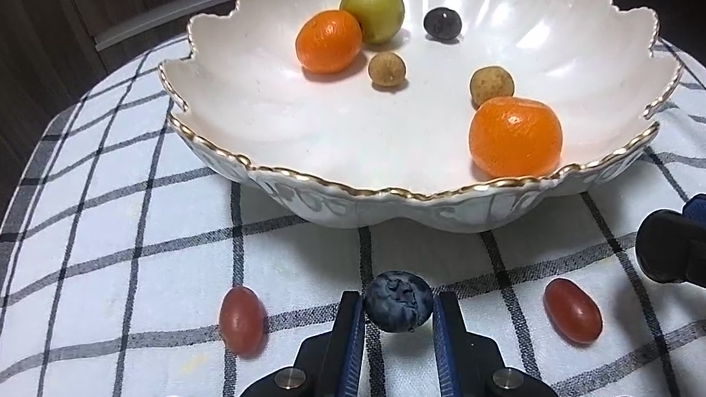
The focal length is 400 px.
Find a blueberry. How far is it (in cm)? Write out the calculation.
Location: (400, 310)
Endpoints: (399, 271), (399, 332)
Size in pixels = 332 − 271 = 61 px
True size ≈ 1.9 cm
Depth = focal length × true size / size in pixels = 400 × 1.9 / 61 = 12.5 cm
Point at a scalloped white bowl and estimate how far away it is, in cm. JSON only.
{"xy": [338, 190], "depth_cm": 11.5}
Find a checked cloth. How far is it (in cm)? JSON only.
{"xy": [111, 255], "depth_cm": 18.1}
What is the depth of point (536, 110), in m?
0.165
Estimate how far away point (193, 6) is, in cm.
60.1
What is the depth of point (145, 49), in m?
0.625
